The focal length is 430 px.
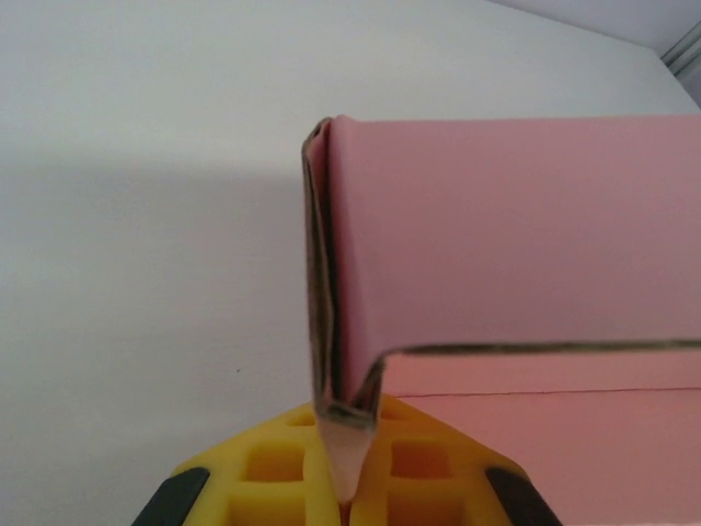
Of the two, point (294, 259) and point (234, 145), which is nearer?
point (294, 259)

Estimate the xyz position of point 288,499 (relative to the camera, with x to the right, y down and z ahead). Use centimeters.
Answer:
(-0.8, 3.2, 5.9)

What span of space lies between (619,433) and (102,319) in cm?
20.3

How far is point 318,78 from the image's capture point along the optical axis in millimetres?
327

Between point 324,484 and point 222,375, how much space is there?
153 millimetres

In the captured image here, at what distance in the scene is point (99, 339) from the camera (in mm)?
191

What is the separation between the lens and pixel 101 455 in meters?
0.17

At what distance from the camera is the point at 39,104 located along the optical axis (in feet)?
0.78

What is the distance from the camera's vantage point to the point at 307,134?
0.29 metres

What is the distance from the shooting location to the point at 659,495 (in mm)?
109

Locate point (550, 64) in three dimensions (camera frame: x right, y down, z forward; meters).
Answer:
(0.224, -0.219, 0.469)

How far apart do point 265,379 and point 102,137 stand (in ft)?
0.54

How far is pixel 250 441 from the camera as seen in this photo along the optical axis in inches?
2.85

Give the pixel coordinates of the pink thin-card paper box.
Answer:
(516,241)

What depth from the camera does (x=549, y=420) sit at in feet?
0.38

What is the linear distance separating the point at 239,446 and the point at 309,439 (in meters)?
0.01

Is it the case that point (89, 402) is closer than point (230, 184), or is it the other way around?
point (89, 402)

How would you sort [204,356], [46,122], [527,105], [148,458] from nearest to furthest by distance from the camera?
[148,458], [204,356], [46,122], [527,105]
